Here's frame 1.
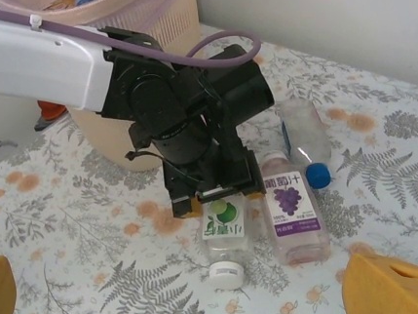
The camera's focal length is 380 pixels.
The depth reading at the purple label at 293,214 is 49 cm.
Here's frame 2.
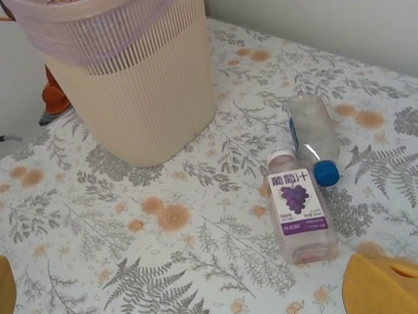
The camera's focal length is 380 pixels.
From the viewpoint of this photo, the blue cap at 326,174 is 52 cm away.
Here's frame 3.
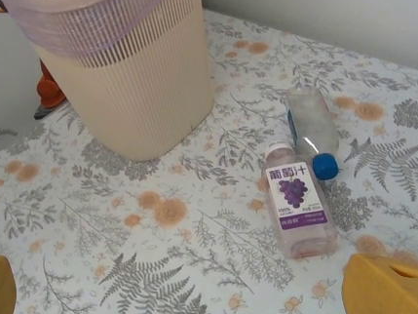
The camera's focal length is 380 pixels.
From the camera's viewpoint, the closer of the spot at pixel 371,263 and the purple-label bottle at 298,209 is the spot at pixel 371,263.
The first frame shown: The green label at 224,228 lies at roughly 49 cm from the camera.
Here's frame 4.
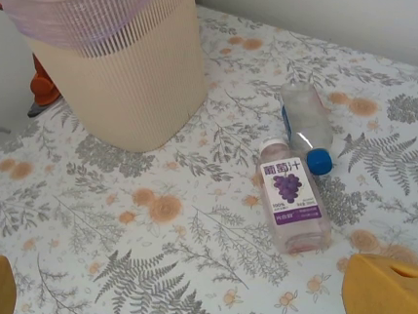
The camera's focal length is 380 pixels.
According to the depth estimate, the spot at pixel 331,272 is 45 cm from the camera.
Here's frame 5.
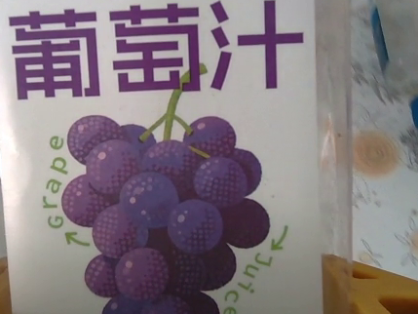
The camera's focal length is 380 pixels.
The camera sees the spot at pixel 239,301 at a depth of 6 cm.
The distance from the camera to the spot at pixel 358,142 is 35 cm.
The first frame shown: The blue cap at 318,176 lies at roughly 53 cm from the camera.
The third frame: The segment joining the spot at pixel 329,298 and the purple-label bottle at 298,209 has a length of 10 cm.
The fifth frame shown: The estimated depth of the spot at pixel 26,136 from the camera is 6 cm.
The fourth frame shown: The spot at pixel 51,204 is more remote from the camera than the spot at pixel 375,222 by 10 cm.
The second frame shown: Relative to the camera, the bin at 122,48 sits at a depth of 45 cm.
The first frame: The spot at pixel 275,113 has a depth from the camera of 68 cm.
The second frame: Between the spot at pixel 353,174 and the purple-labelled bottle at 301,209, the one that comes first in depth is the purple-labelled bottle at 301,209.
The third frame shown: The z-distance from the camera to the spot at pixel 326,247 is 45 cm.
